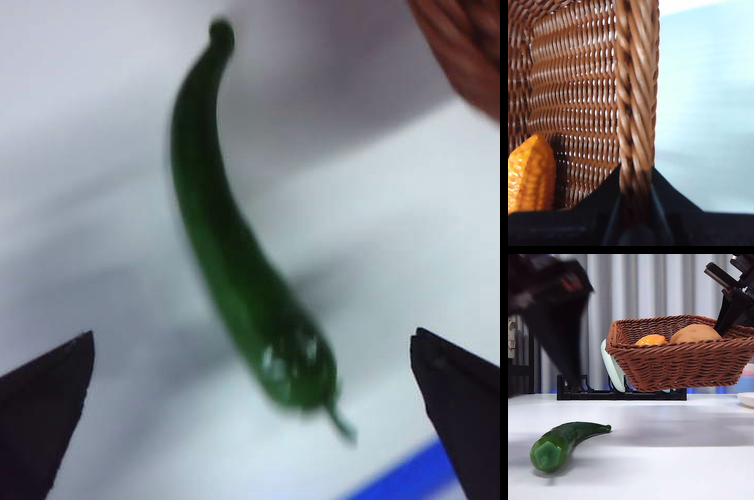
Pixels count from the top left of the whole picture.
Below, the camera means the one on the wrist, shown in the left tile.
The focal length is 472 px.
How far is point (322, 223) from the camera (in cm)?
21.9
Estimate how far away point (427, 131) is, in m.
0.23
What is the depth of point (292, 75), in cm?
22.2
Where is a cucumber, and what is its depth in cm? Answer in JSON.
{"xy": [231, 245], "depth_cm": 17.1}
